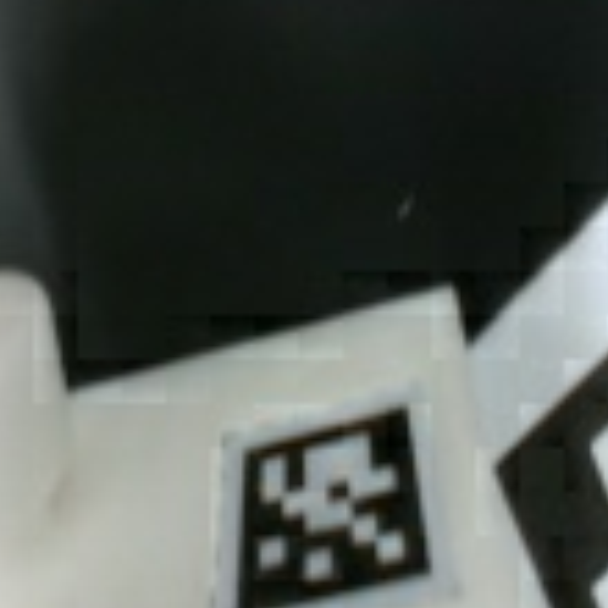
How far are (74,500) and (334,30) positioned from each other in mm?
47

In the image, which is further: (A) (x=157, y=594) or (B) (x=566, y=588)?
(B) (x=566, y=588)

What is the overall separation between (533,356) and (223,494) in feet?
0.155

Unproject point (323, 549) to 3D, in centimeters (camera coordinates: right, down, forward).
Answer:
(0.2, 1.5, 9.4)

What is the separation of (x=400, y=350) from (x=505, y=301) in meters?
0.017

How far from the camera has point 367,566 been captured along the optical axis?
0.091m

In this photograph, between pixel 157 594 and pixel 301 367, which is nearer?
pixel 157 594

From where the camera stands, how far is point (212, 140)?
11.6 cm

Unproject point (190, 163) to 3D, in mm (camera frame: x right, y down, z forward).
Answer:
(-15, -11, 117)

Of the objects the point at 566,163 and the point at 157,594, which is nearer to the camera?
the point at 157,594

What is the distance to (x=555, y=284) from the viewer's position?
12.1 cm

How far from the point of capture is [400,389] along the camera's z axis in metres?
0.109

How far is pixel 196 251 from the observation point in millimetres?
120

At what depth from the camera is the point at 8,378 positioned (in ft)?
0.309

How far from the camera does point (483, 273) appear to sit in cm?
12.1

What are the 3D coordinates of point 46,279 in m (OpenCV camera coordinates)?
(-0.036, -0.002, 0.121)

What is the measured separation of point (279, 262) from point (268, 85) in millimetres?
14

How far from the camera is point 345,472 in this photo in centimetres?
10.1

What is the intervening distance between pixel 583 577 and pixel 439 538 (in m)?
0.050

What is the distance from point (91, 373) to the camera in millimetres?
124

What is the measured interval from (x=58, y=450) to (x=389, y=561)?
0.040 m
